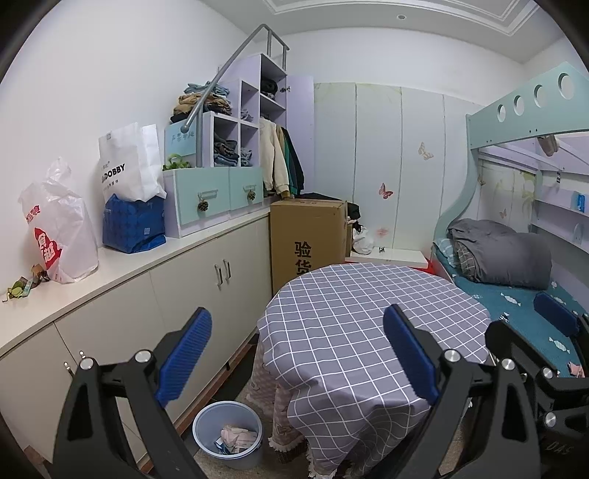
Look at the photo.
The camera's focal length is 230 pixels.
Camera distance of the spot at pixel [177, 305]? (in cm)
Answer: Maybe 74.6 cm.
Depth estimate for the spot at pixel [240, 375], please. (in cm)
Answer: The spot at pixel [240, 375] sits about 108.0 cm away.
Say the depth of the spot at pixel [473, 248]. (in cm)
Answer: That's 114.4 cm.
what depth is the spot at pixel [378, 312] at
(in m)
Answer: Somewhere near 0.497 m.
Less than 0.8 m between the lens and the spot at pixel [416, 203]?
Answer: no
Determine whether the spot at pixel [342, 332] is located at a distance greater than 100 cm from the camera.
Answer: no
